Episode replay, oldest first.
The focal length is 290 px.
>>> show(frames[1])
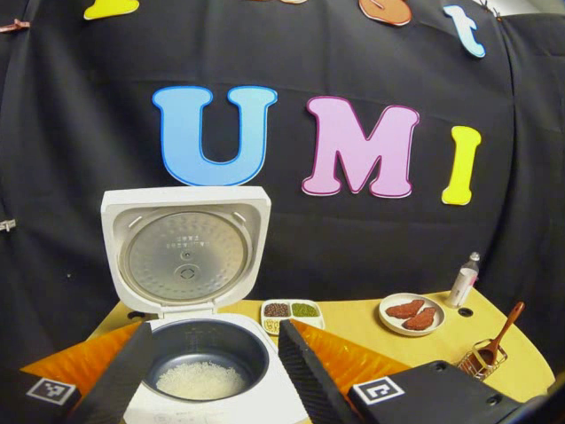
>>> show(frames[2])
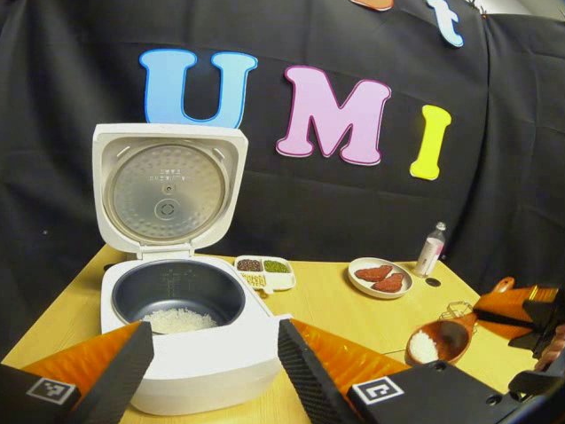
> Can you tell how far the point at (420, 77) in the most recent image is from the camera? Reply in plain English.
The camera sees the point at (420, 77) in the most recent image at a depth of 31.4 inches.
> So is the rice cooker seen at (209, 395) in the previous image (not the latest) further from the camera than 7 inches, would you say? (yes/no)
Yes.
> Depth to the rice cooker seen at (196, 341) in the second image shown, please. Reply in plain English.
The camera sees the rice cooker seen at (196, 341) in the second image shown at a depth of 10.4 inches.
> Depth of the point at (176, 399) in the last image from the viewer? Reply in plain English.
In camera coordinates, the point at (176, 399) in the last image has a depth of 9.5 inches.
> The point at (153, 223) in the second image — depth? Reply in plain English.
The camera's distance to the point at (153, 223) in the second image comes out to 17.6 inches.
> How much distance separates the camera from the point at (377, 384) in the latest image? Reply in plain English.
Seen from the camera, the point at (377, 384) in the latest image lies at a depth of 3.0 inches.
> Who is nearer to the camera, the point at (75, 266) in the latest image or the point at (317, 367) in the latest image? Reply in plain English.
Of the point at (75, 266) in the latest image and the point at (317, 367) in the latest image, the one in front from the camera's view is the point at (317, 367) in the latest image.
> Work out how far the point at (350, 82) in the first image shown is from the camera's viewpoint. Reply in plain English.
The point at (350, 82) in the first image shown is at a depth of 28.0 inches.
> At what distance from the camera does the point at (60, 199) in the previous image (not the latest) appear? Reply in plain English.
The distance from the camera to the point at (60, 199) in the previous image (not the latest) is 25.8 inches.
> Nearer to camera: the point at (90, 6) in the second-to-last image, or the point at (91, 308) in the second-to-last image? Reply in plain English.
Of the point at (90, 6) in the second-to-last image and the point at (91, 308) in the second-to-last image, the camera is closer to the point at (90, 6) in the second-to-last image.
